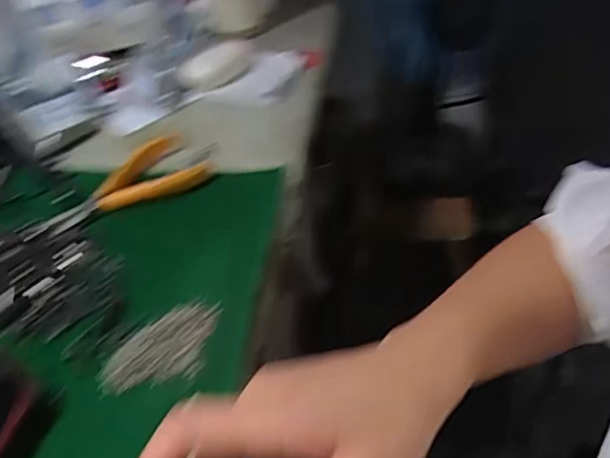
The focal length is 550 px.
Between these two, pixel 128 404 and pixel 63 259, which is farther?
pixel 63 259

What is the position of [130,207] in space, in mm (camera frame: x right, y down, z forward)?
(-153, -19, 483)

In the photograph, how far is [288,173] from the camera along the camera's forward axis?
508 millimetres

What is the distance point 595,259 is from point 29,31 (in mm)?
704

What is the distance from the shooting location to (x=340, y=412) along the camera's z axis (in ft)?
0.77

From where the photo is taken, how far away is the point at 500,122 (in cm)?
110.1

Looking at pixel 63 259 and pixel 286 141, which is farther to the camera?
pixel 286 141

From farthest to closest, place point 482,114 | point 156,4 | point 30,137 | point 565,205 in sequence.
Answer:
point 482,114, point 156,4, point 30,137, point 565,205

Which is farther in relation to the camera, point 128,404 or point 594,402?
point 594,402

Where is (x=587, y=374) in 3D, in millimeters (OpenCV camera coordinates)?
(221, 114, 431)

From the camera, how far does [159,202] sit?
1.615 ft

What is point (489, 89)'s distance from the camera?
1029 mm

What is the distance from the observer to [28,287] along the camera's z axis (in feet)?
1.29

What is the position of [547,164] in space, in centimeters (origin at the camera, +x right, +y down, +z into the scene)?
(53.6, -14.3, 121.6)

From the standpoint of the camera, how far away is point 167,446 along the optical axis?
220 millimetres

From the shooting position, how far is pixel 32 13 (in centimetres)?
69.0

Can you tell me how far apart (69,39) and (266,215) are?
0.40m

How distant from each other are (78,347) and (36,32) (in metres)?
0.52

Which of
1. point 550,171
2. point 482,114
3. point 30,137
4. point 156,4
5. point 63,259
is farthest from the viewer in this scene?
point 550,171

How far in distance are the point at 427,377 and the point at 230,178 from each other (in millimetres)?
300

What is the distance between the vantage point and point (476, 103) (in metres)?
1.03

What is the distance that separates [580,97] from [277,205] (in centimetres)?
97.9

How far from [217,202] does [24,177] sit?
0.638 ft
